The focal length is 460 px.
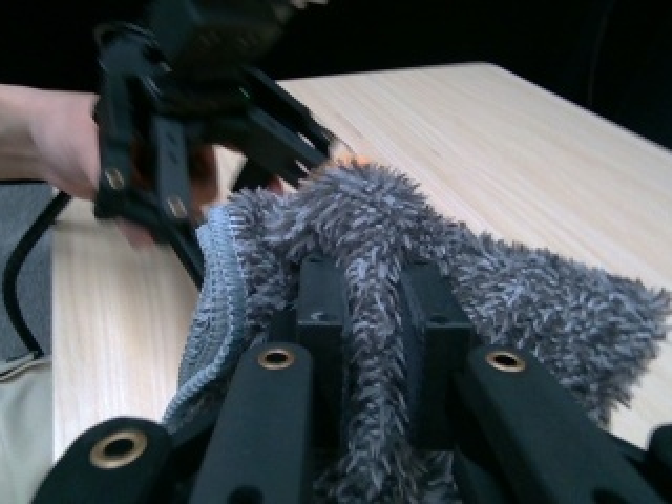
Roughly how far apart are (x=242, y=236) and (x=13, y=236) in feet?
5.051

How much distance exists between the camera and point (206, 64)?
19.7 centimetres

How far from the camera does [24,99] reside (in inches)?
10.19

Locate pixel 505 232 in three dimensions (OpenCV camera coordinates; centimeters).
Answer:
(13.3, -1.6, 36.5)

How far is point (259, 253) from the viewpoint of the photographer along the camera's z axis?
9.2cm

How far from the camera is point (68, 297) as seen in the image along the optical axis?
0.896 ft

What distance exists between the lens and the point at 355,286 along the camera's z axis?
0.087 m

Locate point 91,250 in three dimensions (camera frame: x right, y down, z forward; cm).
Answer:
(-16.8, -0.1, 30.7)

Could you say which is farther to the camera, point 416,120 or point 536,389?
point 416,120

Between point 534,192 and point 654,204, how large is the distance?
10.6 centimetres

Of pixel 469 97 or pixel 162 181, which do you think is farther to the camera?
pixel 469 97

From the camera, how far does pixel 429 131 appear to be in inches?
19.67

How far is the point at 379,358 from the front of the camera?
0.267 feet

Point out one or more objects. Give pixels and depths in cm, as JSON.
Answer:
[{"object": "grey cloth", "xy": [460, 274], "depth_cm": 9.7}]

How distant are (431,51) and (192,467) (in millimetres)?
1280

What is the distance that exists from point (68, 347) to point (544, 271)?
247 mm

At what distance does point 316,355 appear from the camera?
74 millimetres

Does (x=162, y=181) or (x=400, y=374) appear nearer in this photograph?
(x=400, y=374)
